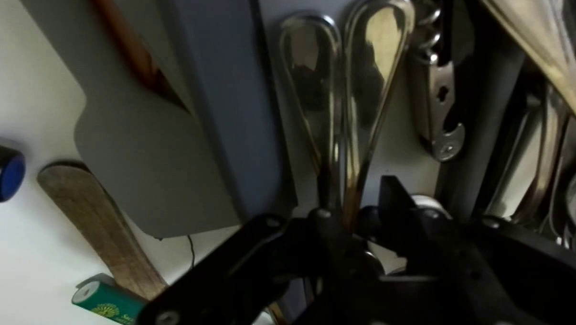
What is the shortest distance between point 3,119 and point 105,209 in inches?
2.44

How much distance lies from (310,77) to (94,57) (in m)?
0.077

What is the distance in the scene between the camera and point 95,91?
5.18 inches

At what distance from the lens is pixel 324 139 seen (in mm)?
153

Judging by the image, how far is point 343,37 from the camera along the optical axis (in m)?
0.129

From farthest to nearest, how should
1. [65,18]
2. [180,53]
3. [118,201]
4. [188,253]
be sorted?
[188,253] > [118,201] > [65,18] > [180,53]

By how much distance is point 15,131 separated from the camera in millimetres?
156

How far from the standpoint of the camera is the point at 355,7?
12.4cm

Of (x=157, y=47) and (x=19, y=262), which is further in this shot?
(x=19, y=262)

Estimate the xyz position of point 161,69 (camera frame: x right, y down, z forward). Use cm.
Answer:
(-4.5, -3.3, 12.6)

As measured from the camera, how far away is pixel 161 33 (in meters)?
0.118

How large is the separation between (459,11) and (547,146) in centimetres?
8.0

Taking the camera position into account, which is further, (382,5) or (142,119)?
(142,119)

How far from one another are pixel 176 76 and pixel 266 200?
0.201ft

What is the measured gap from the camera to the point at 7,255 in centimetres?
21.1

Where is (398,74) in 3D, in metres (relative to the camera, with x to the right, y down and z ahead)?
(0.044, -0.035, 0.140)

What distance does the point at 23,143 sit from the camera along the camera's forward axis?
0.525 ft
